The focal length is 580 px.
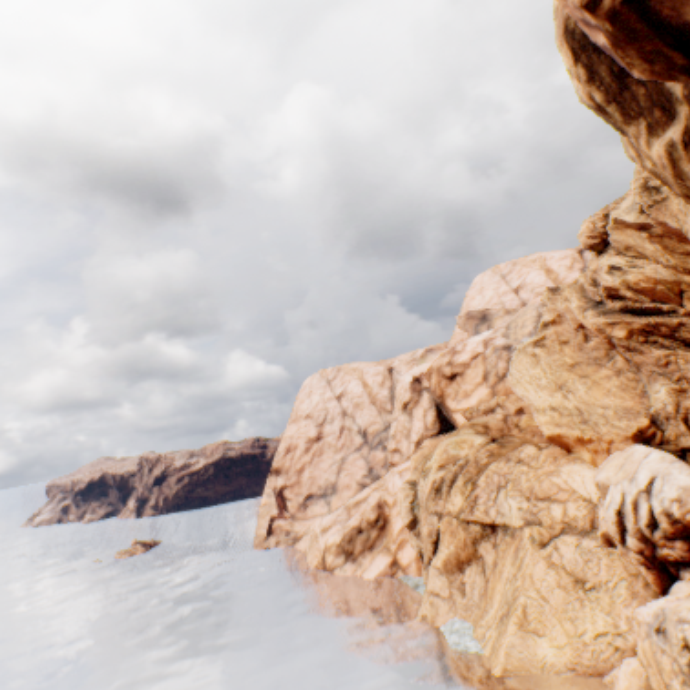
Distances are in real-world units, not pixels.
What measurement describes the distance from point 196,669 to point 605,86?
2437 inches

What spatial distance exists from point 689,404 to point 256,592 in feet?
182

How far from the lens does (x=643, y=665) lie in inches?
1651

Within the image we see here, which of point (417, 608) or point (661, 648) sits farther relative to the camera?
point (417, 608)

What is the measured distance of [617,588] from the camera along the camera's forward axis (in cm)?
5008

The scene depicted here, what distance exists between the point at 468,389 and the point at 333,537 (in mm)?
27021

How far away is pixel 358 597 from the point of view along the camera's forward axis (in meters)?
70.9

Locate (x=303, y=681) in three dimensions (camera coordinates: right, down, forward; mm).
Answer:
(-3837, 26698, 52867)

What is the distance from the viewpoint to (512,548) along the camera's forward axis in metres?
57.4

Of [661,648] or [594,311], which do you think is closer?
[661,648]

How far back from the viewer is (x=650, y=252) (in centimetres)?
4188

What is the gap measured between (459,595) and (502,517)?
8.25 meters

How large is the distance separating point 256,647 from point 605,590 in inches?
1268

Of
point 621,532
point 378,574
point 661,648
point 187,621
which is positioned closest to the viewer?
point 661,648

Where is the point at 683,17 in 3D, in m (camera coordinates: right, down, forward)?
(2.84, -2.80, 4.84)

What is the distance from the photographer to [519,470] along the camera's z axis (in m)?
62.0

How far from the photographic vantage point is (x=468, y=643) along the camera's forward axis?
5495cm

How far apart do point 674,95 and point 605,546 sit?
4996 cm

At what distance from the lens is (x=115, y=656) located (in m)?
64.8

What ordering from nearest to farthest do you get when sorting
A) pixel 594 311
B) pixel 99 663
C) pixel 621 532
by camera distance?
1. pixel 621 532
2. pixel 594 311
3. pixel 99 663

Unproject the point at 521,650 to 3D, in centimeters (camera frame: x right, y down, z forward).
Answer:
(1278, 2221, 5007)

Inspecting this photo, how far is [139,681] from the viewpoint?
57.7 m

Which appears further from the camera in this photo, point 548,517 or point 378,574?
point 378,574
